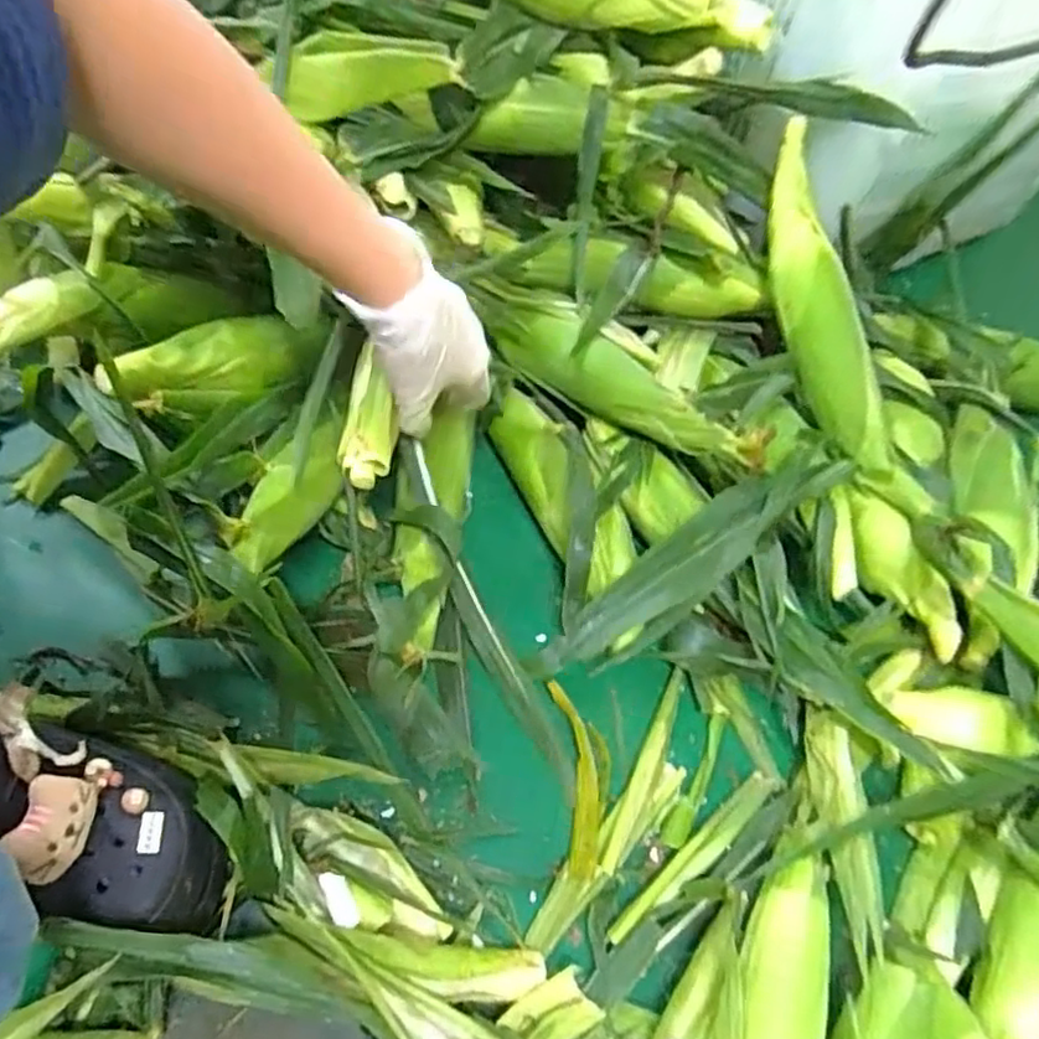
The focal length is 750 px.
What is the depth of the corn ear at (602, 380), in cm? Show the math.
Opposite edges: (486, 300), (750, 465)
Real size ≈ 26.0 cm
Size in pixels = sqrt((750 - 486)^2 + (465 - 300)^2) = 311 px
Distance from the camera = focal length * real size / size in pixels = 750 * 26.0 / 311 = 62.7 cm
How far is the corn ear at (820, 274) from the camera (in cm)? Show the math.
Opposite edges: (785, 127), (882, 471)
Real size ≈ 28.7 cm
Size in pixels = sqrt((882 - 785)^2 + (471 - 127)^2) = 357 px
Distance from the camera = focal length * real size / size in pixels = 750 * 28.7 / 357 = 60.3 cm
